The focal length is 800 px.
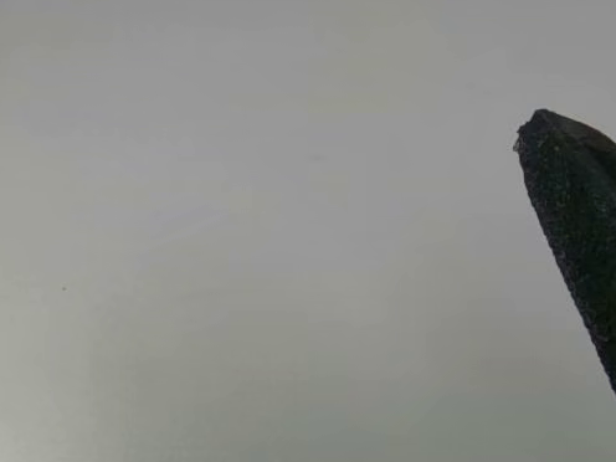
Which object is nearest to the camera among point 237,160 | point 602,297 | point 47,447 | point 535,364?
point 602,297

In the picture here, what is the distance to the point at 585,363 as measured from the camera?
0.258 metres

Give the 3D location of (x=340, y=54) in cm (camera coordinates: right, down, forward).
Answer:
(1.4, -7.9, 36.2)

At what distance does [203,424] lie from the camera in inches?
9.36

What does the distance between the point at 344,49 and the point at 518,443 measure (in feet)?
0.628

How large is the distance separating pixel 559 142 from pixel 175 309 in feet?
0.559

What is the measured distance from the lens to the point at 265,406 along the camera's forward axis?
0.243 m

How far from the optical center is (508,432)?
24.2 centimetres

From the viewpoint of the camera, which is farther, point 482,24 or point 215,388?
point 482,24

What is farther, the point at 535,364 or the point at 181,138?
the point at 181,138

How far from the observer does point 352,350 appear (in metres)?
0.257

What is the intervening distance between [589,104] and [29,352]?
235 millimetres

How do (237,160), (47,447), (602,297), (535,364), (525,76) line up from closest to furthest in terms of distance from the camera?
1. (602,297)
2. (47,447)
3. (535,364)
4. (237,160)
5. (525,76)

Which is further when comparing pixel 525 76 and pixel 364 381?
pixel 525 76

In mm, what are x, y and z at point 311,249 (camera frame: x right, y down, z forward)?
(0, 6, 285)

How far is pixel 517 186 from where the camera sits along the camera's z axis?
1.008 feet

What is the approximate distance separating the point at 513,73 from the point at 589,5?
0.067m

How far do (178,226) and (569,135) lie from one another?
19.1 centimetres

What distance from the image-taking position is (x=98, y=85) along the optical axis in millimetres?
344

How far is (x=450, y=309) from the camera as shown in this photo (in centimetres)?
26.9

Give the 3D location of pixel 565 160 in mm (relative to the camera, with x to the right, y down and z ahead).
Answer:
(34, -10, 116)

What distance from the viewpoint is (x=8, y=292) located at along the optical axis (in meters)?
0.266
